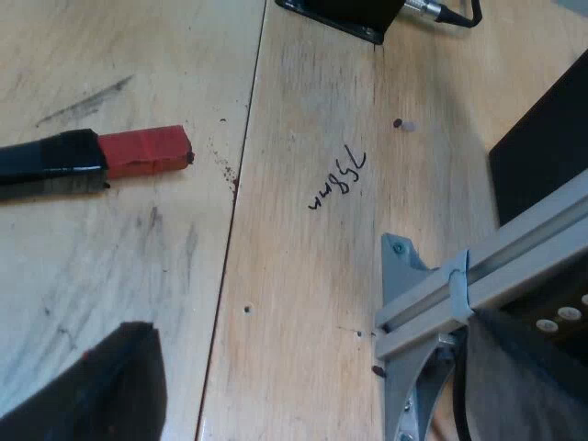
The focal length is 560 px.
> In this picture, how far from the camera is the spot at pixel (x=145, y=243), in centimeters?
roughly 30.1 cm
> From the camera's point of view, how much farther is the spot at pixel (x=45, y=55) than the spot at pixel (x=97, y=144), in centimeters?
roughly 4.4 cm
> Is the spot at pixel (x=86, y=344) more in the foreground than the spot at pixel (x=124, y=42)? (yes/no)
yes
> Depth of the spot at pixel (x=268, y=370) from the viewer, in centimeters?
roughly 29.4 cm
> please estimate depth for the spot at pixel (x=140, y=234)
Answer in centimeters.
roughly 30.1 cm
